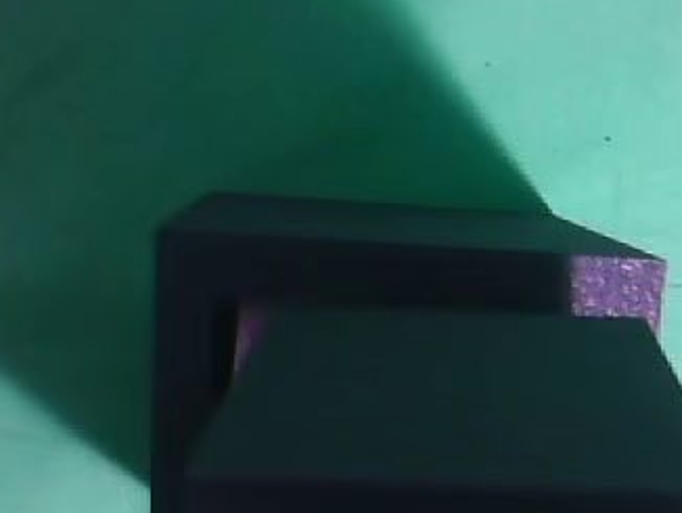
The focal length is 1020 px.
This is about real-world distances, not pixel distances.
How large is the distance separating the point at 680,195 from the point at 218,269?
135 mm

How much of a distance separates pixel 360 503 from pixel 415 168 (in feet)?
0.521

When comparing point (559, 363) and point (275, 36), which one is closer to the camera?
point (559, 363)

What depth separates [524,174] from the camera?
0.254m

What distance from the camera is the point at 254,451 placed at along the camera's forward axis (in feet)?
0.353

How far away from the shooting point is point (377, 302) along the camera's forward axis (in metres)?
0.176

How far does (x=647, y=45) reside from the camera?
252 millimetres

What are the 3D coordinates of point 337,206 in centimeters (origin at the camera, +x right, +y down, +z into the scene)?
(-0.1, -1.2, 23.9)

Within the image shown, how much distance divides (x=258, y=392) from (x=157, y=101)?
141 mm

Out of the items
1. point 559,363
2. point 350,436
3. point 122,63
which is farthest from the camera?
point 122,63

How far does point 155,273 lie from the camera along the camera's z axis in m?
0.177

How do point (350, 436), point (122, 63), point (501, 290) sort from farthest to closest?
point (122, 63)
point (501, 290)
point (350, 436)

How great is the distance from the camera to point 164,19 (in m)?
0.247

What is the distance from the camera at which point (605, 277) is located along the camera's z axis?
0.177 m

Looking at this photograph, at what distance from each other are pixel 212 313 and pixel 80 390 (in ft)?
0.296

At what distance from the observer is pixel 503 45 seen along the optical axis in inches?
9.88

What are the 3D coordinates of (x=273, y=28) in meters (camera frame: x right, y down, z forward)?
(-0.016, -0.053, 0.249)

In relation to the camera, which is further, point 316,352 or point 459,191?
point 459,191

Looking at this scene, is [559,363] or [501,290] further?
[501,290]

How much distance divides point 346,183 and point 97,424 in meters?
0.083

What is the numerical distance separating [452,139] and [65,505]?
0.425ft

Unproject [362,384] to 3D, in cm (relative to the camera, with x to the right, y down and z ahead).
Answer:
(0.3, 1.6, 12.5)

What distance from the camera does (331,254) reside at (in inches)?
6.87
